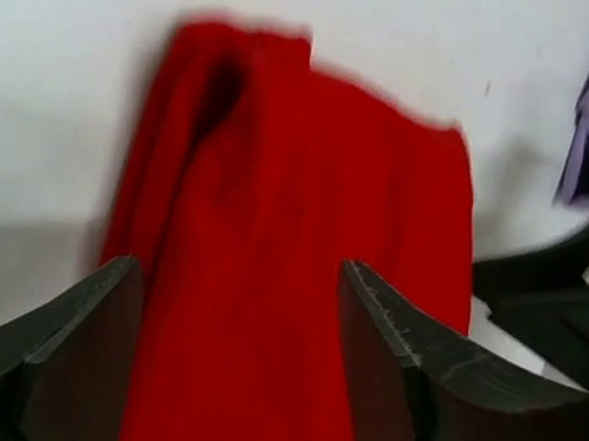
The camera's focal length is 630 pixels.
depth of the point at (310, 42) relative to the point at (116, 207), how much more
1.2 in
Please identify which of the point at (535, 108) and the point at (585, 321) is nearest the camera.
the point at (585, 321)
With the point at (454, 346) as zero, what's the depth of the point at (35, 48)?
2.7 in
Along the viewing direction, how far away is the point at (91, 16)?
6.7 in
